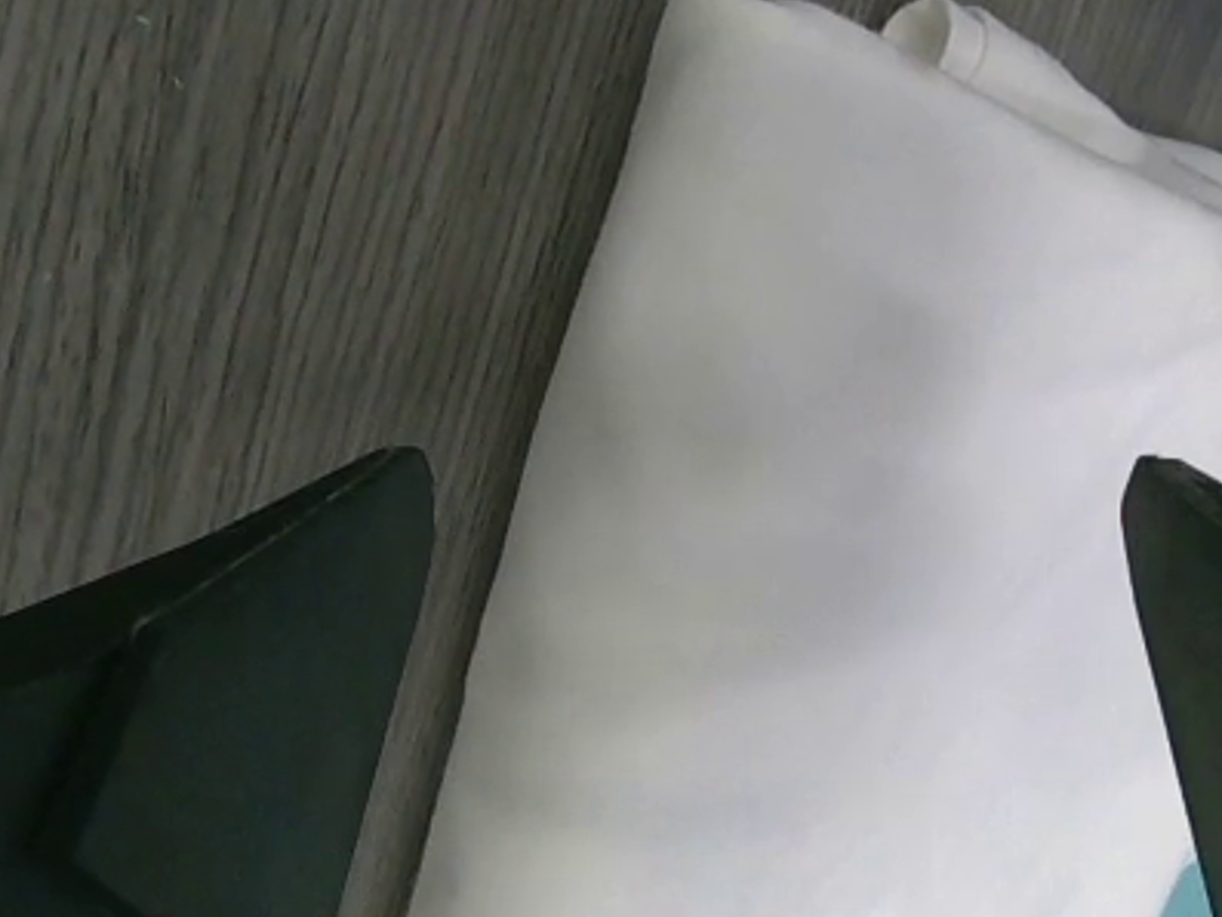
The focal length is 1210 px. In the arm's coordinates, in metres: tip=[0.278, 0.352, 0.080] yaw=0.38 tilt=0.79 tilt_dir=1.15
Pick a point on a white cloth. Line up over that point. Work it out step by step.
White cloth: at (811, 795)
Going straight down, the gripper lands at: (655, 403)
Offset right in the picture: about 0.023 m
Offset up in the picture: about -0.075 m
Picture right, in the arm's axes = (cos(yaw), sin(yaw)) = (cos(0.38), sin(0.38)) = (0.929, 0.371)
Picture up, in the arm's axes = (-sin(yaw), cos(yaw)) = (-0.371, 0.929)
Move = offset right * picture right + offset up * picture up = 0.023 * (0.929, 0.371) + (-0.075) * (-0.371, 0.929) = (0.049, -0.061) m
Target = tip + move = (0.278, 0.352) + (0.049, -0.061) = (0.327, 0.291) m
Distance to move = sqrt(0.049^2 + (-0.061)^2) = 0.078 m
Already lined up (within 0.02 m)? 0.078 >= 0.02, so no
